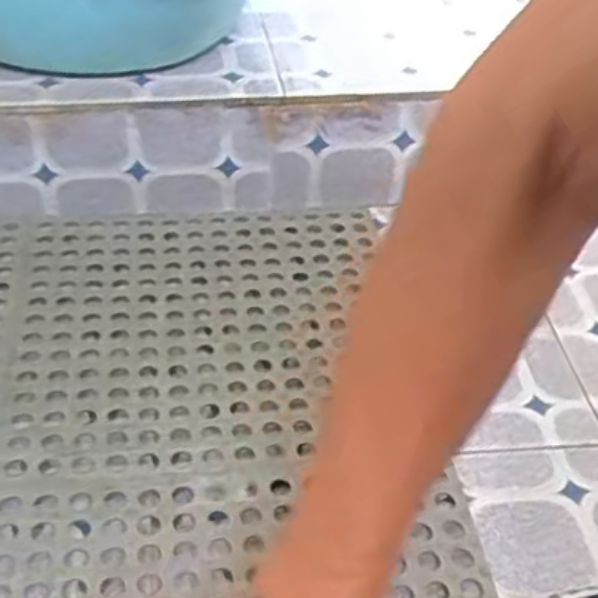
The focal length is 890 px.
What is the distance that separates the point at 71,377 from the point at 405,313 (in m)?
0.35

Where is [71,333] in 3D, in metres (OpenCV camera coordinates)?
(-0.166, 0.025, 0.652)

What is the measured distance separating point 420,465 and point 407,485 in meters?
0.01

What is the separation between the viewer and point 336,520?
354mm

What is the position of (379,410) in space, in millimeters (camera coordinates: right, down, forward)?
(31, 43, 341)

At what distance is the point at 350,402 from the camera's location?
345mm

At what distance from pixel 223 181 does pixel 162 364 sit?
0.692 feet

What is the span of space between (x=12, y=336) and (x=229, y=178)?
0.771 feet

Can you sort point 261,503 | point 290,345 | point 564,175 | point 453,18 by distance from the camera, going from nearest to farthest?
point 564,175, point 261,503, point 290,345, point 453,18

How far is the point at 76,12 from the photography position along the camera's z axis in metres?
0.71

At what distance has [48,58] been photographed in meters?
0.77

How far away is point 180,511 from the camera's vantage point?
1.727 feet

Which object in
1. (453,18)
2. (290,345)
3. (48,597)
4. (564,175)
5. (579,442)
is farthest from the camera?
(453,18)

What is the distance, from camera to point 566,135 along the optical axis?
29.8cm

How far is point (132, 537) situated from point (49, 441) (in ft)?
0.32

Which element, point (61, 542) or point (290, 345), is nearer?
point (61, 542)

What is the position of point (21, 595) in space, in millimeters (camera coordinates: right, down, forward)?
(-150, 161, 475)

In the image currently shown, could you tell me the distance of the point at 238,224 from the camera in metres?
0.77

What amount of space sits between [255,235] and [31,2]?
251 mm

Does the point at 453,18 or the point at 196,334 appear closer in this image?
the point at 196,334

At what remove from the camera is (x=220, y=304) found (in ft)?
2.25

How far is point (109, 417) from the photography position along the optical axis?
583 mm

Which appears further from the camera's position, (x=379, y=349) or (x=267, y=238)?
(x=267, y=238)
